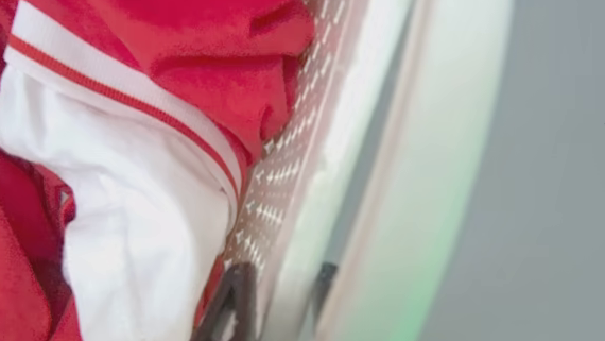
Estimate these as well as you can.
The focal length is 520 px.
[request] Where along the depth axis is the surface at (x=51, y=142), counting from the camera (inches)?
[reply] 6.2in
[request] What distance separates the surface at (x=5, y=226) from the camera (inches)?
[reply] 6.5in
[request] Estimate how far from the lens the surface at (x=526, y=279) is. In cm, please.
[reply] 36.0cm
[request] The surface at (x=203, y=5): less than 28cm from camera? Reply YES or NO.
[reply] YES
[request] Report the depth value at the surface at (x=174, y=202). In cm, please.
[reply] 15.3cm
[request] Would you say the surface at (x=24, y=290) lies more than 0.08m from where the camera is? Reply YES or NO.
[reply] YES
